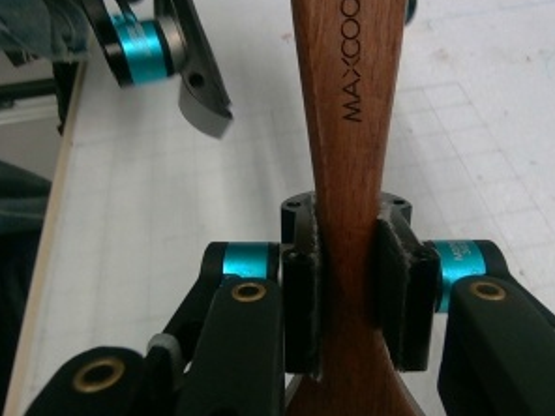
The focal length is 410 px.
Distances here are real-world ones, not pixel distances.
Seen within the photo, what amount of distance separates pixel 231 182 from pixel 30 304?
0.360ft

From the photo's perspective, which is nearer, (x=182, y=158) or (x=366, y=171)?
(x=366, y=171)

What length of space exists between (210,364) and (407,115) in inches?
8.56

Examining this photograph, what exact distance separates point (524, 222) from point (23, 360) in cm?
23.3

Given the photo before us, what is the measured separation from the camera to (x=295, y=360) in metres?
0.079

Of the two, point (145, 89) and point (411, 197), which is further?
point (145, 89)

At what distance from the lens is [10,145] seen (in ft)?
3.859

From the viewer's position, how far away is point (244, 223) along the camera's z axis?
20.5 cm

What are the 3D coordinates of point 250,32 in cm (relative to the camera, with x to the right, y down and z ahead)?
(-2.0, -12.9, 30.2)

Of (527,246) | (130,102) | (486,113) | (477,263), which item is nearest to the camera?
(477,263)

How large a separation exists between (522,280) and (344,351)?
0.125 meters

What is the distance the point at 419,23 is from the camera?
290mm

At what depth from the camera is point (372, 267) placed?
0.289 feet

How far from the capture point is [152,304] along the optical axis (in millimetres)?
185

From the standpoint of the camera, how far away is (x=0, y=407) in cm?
21.3

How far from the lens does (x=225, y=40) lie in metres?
0.299

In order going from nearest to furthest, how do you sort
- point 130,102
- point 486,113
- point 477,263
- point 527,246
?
1. point 477,263
2. point 527,246
3. point 486,113
4. point 130,102

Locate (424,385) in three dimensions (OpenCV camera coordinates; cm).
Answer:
(5.6, 6.7, 15.1)

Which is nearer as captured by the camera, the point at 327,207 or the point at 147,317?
the point at 327,207

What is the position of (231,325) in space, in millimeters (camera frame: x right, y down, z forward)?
(-7, 17, 60)

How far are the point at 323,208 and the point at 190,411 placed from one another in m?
0.053

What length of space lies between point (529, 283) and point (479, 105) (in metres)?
0.115

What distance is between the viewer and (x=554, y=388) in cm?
4.6
